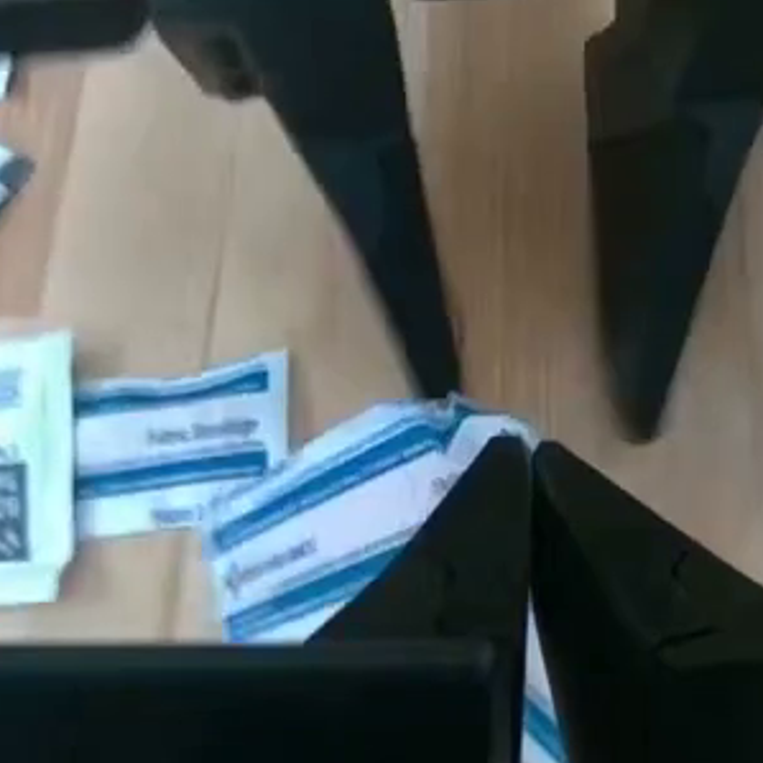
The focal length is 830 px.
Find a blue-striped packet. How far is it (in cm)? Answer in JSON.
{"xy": [182, 437], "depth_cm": 17.3}
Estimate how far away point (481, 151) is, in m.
0.179
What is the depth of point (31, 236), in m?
0.195
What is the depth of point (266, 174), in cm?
18.8
